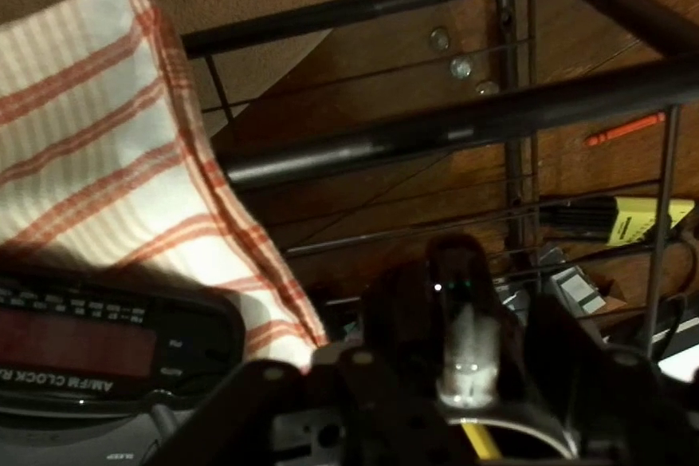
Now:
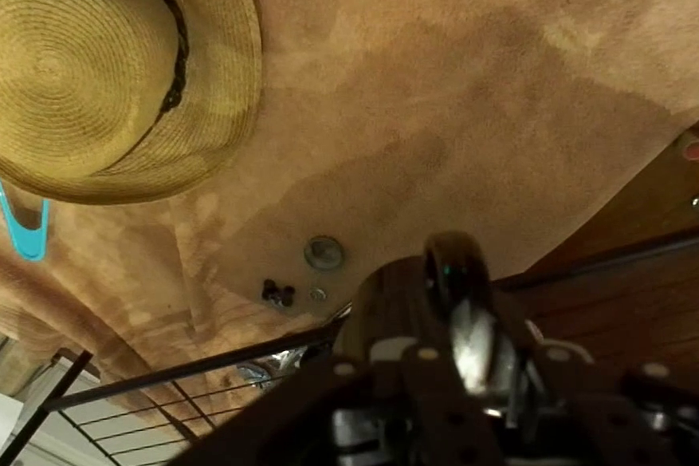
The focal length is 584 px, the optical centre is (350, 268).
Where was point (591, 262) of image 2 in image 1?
[288, 19]
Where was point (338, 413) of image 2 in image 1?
on the gripper
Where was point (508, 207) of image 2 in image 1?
[222, 8]
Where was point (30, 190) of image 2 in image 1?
out of view
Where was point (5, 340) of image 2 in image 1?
out of view
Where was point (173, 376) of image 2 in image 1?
out of view
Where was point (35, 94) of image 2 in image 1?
out of view
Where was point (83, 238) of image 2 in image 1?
out of view
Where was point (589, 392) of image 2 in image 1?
on the gripper
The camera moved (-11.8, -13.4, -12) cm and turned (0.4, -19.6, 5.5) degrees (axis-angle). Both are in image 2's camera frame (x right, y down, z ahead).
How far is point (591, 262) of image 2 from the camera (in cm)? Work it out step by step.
Match in image 1: (288, 19)
Lens distortion: small
Corrected for the turn = (288, 19) rotated by (-0.4, 19.6, -5.5) degrees = (466, 17)
Shift in y = 17 - 262 = -245 px
Pixels from centre = 17 - 268 = -251 px
Depth = (focal length * move down - pixels from centre * move ahead) / shift = (584 * (-13.4) - (-251) * (-12)) / (-245) = (-7825.6 - 3012) / (-245) = -10837.6 / (-245) = 44.2 cm
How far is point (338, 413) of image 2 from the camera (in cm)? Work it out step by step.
Match in image 1: it moves with the camera, so can't triangulate
Depth by eye ≈ 11.4 cm
